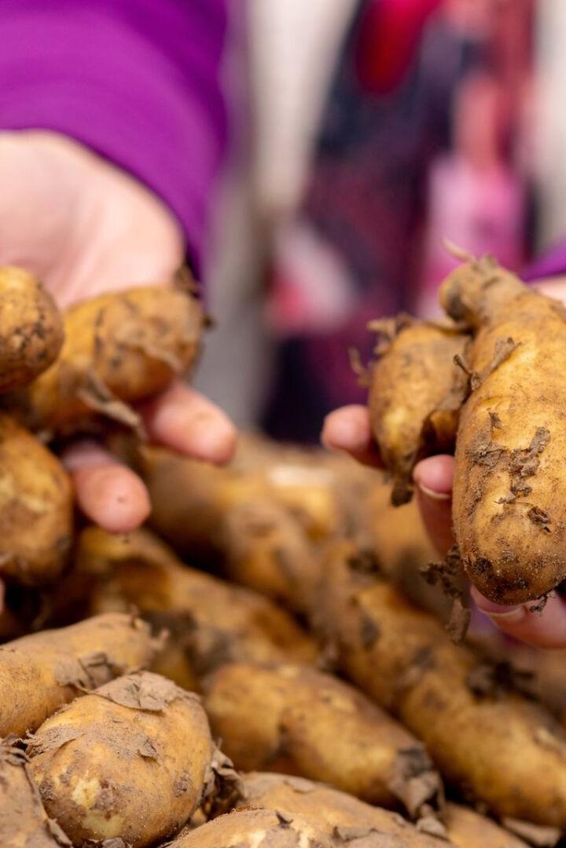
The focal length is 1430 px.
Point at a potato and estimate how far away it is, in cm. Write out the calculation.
Position in the image: (189, 602)
Opposite edges: (79, 548), (311, 661)
Span in the image = √((311 − 79)² + (661 − 548)²) = 258 px
True span ≈ 9.6 cm
Depth = focal length × true span ÷ span in the image = 1430 × 9.6 ÷ 258 = 53.2 cm
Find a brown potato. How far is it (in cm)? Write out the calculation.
Position in the image: (316, 732)
Opposite edges: (203, 685), (441, 788)
Span in the image = √((441 − 203)² + (788 − 685)²) = 259 px
True span ≈ 8.4 cm
Depth = focal length × true span ÷ span in the image = 1430 × 8.4 ÷ 259 = 46.4 cm
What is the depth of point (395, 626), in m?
0.50
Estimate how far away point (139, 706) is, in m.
0.41
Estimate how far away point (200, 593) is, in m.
0.54
